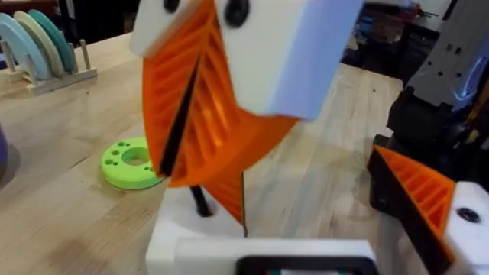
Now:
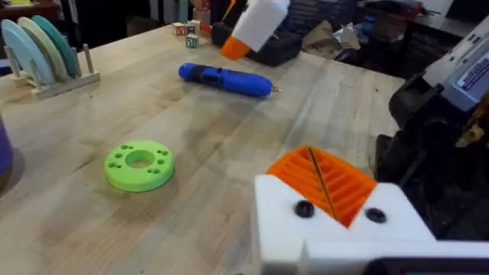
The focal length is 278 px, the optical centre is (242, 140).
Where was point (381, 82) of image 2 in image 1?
[379, 83]
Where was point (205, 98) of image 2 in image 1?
hidden
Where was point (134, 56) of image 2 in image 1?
[131, 53]
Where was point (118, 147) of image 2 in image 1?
[115, 144]
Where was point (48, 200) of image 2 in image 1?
[43, 197]
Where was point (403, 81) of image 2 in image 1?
[401, 84]
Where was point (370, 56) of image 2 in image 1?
[368, 57]
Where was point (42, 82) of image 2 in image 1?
[38, 77]
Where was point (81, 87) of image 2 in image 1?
[77, 83]
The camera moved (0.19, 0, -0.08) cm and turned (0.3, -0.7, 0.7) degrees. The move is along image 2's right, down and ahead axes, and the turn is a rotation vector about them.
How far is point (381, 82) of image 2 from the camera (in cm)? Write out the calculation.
Same point in image 1: (379, 83)
Lens distortion: small
With the camera's turn undone = (379, 83) rotated by (-0.3, 0.7, -0.7) degrees = (382, 82)
Parallax in x = 382 - 381 = 1 px, too small to triangulate
Depth: about 79.0 cm
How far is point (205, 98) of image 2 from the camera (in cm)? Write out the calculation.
Same point in image 1: hidden, so can't triangulate
Depth: about 57.9 cm
